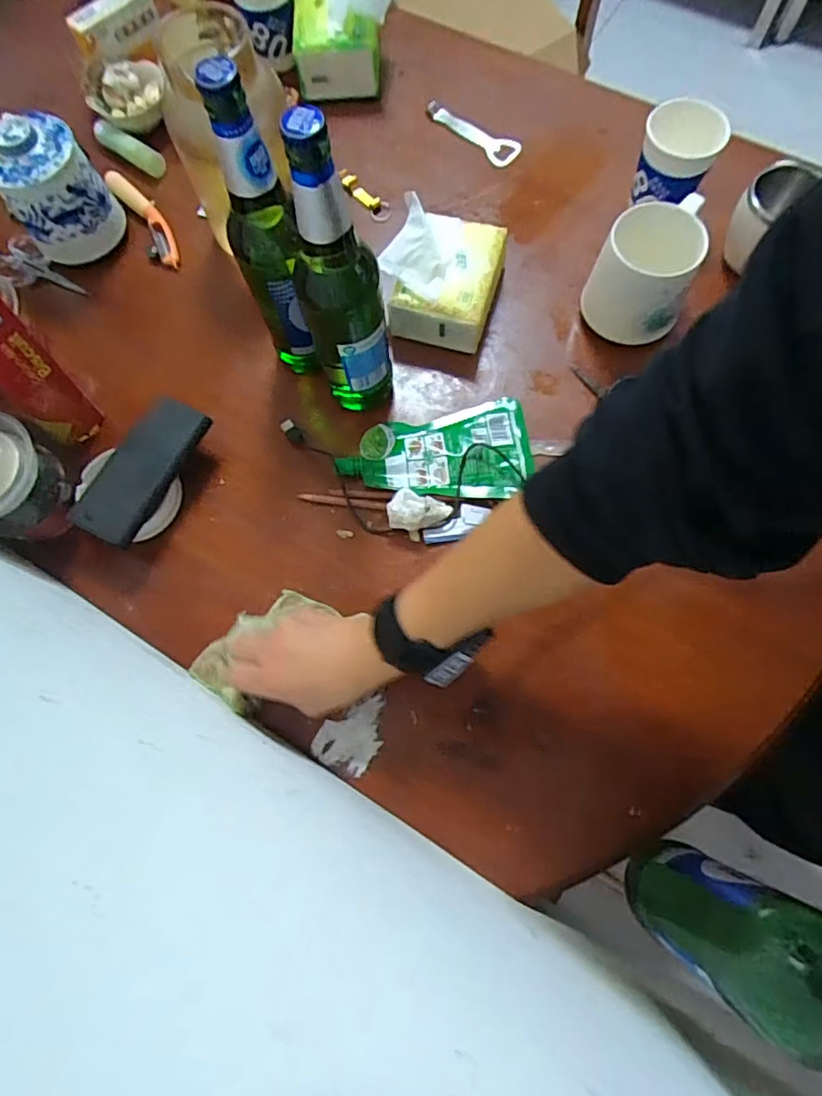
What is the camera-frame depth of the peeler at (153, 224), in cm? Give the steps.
Opposite edges: (111, 170), (179, 268)
Physical span parallel to the image plane ≈ 13.9 cm
Span in pixels = √((179 - 111)² + (268 - 170)²) = 119 px
Focal length ≈ 550 px
Distance from the camera = focal length × physical span / span in pixels = 550 × 13.9 / 119 = 64.2 cm
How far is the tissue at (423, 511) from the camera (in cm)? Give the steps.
Opposite edges: (387, 503), (445, 521)
Physical span parallel to the image plane ≈ 5.8 cm
Span in pixels = √((445 - 387)² + (521 - 503)²) = 61 px
Distance from the camera = focal length × physical span / span in pixels = 550 × 5.8 / 61 = 52.3 cm
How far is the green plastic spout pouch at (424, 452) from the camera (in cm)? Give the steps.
Opposite edges: (339, 475), (529, 436)
Physical span parallel to the image plane ≈ 19.3 cm
Span in pixels = √((529 - 339)² + (475 - 436)²) = 194 px
Distance from the camera = focal length × physical span / span in pixels = 550 × 19.3 / 194 = 54.7 cm
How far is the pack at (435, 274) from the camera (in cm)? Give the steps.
Opposite edges: (458, 217), (418, 343)
Physical span parallel to the image plane ≈ 14.0 cm
Span in pixels = √((458 - 418)² + (343 - 217)²) = 132 px
Distance from the camera = focal length × physical span / span in pixels = 550 × 14.0 / 132 = 58.3 cm
